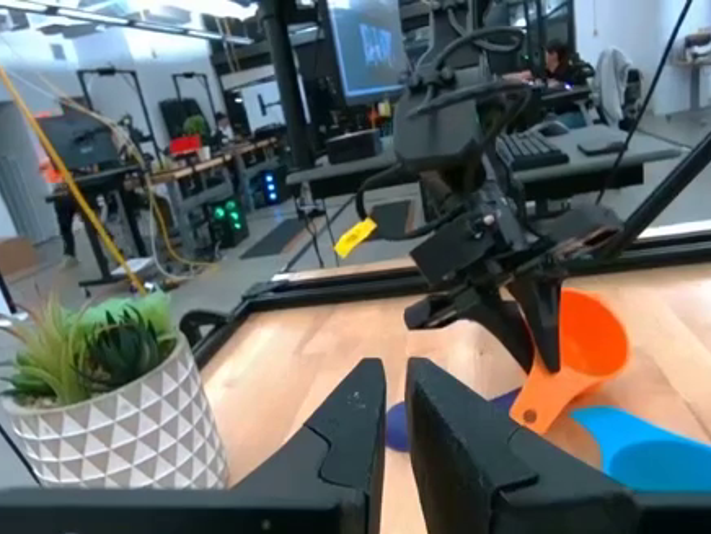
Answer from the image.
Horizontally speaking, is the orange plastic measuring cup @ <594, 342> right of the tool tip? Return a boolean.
True

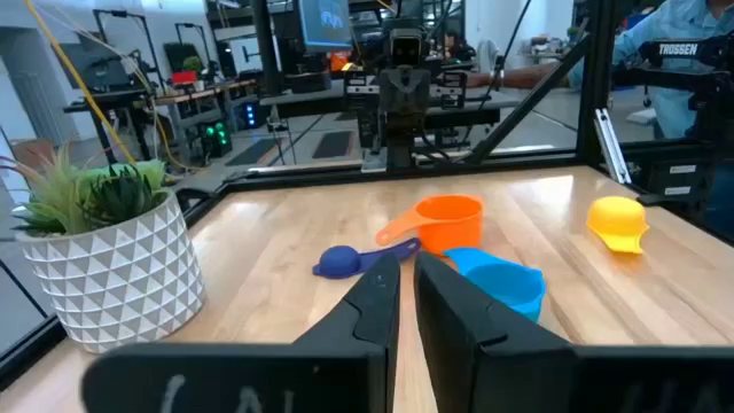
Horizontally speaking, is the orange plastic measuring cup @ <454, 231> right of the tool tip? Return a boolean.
True

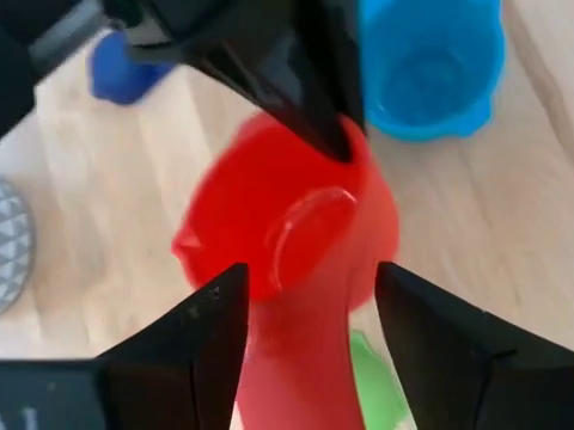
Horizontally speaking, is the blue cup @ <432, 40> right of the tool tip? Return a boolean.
True

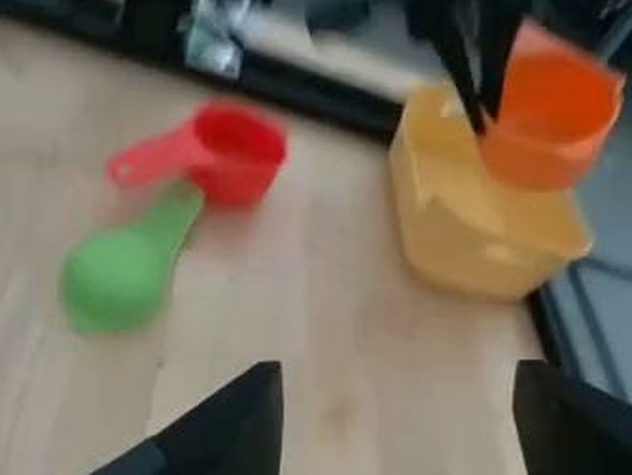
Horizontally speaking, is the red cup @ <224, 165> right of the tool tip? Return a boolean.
False

